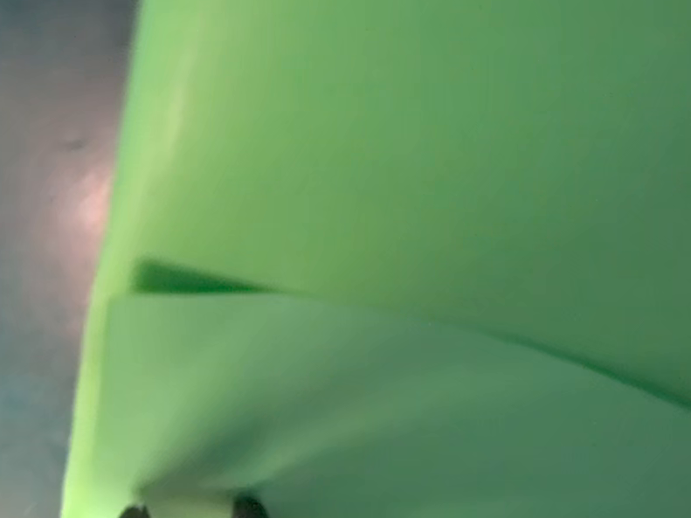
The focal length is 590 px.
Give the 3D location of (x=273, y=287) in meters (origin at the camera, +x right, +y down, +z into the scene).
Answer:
(-0.010, 0.004, 0.081)

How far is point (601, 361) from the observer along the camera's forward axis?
78 mm

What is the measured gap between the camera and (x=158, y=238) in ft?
0.263

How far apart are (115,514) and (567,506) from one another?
0.237ft

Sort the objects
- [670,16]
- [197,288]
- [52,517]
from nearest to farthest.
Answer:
[670,16] → [197,288] → [52,517]

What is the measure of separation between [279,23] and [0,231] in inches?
2.28

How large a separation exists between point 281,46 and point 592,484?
0.063 metres

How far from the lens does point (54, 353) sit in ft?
0.317

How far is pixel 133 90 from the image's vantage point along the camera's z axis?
0.072 metres

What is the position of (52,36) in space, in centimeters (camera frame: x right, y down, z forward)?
(-3.9, -2.9, 7.1)

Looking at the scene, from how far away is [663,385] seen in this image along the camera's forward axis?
0.257ft

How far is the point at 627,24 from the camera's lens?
0.063 metres

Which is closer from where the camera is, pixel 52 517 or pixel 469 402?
pixel 469 402

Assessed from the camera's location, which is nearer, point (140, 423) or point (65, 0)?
point (65, 0)

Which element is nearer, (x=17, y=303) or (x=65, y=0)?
(x=65, y=0)

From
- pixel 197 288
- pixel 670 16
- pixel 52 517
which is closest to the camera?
pixel 670 16

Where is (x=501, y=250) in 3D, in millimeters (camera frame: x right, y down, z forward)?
(16, -1, 74)

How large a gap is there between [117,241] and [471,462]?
56 mm

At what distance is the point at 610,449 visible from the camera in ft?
0.274

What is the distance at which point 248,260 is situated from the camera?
0.080 m

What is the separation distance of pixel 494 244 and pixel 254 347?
0.111 ft

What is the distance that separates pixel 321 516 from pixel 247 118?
0.060 metres

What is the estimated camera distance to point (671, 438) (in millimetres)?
81
